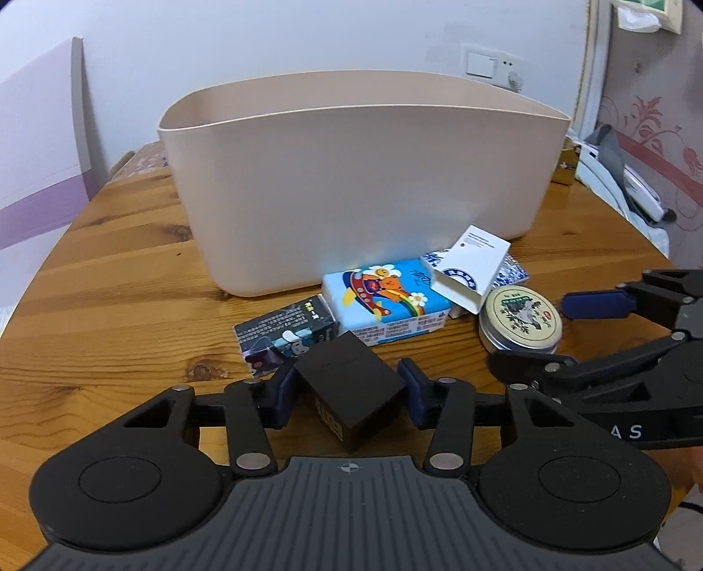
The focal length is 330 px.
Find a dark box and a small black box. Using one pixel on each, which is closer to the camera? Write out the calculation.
Dark box: at (284, 334), depth ≈ 15.9 cm
Small black box: at (355, 387), depth ≈ 12.4 cm
Compare the depths: 12.4 < 15.9
Answer: small black box
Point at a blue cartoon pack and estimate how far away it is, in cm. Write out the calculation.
Pixel: (389, 302)
Edges: (332, 313), (436, 293)
Apparent span = √((436 − 332)² + (313 − 293)²) = 106 px
Actual span ≈ 6.0 cm
Depth = focal length × actual span / apparent span = 330 × 6.0 / 106 = 18.7 cm
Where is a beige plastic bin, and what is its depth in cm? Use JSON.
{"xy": [301, 177], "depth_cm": 14.8}
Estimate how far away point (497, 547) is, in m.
0.035
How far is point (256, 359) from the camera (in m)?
0.154
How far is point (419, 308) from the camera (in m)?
0.175
